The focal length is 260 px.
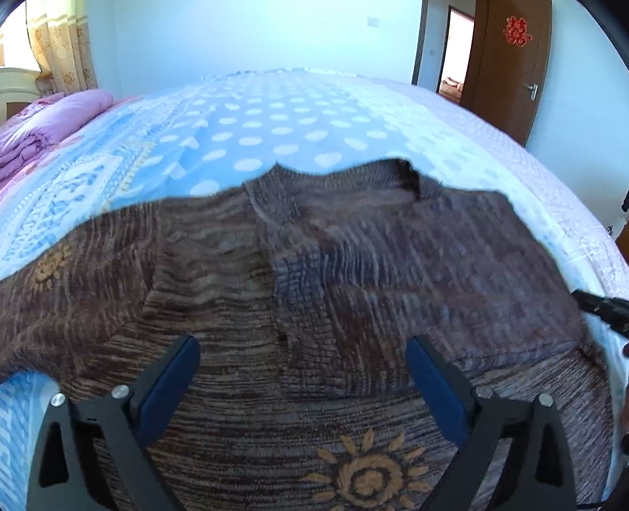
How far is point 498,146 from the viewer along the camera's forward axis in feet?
1.415

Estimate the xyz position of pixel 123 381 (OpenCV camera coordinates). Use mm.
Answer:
(-88, 58, 83)

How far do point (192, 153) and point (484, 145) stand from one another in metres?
0.524

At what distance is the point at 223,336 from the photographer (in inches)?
4.41

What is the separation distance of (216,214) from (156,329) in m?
0.092

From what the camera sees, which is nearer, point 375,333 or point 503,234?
point 375,333

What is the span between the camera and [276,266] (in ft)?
0.438

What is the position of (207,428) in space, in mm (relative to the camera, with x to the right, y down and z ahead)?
(-43, 71, 80)

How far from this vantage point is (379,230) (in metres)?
0.164

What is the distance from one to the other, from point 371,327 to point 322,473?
0.229ft

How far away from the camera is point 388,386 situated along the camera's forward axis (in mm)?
98

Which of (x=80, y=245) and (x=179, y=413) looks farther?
(x=80, y=245)

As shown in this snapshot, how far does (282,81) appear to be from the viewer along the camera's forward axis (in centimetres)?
62.7

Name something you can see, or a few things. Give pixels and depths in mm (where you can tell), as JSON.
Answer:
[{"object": "brown knitted sweater", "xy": [350, 273], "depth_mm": 137}, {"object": "bed sheet", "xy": [265, 127], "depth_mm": 316}, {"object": "folded pink quilt", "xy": [35, 131]}, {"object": "brown door", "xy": [513, 64]}]

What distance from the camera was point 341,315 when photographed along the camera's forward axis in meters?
0.120

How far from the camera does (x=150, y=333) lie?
104 millimetres

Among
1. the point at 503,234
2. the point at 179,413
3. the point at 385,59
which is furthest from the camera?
the point at 385,59

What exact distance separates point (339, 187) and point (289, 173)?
4.5 centimetres
